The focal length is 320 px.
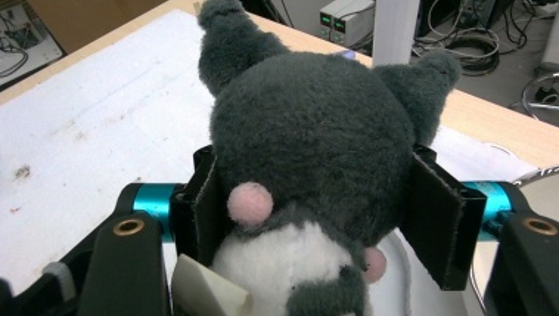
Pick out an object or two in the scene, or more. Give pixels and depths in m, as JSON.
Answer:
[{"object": "grey plush toy", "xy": [311, 146], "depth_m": 0.077}]

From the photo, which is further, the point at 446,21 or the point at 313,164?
the point at 446,21

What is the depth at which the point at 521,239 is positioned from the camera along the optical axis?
6.2 cm

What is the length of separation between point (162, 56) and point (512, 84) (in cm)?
132.3

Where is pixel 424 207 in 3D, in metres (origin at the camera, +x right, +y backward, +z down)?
(0.037, -0.083, 0.013)

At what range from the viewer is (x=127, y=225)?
6.8 cm

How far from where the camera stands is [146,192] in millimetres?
81

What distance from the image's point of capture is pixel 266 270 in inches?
2.67

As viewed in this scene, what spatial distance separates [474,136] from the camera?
13.05 inches

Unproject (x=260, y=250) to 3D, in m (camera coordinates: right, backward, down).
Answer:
(-0.004, -0.071, 0.020)

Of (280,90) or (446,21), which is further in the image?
(446,21)

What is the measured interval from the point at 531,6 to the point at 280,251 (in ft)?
6.48

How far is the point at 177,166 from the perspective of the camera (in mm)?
342

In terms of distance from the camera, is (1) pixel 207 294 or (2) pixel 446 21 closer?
(1) pixel 207 294

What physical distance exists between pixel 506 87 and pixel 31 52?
2.33 meters

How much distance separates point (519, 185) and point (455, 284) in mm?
140

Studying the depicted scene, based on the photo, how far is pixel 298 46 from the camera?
1.521ft

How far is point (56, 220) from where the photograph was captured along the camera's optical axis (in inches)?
12.64
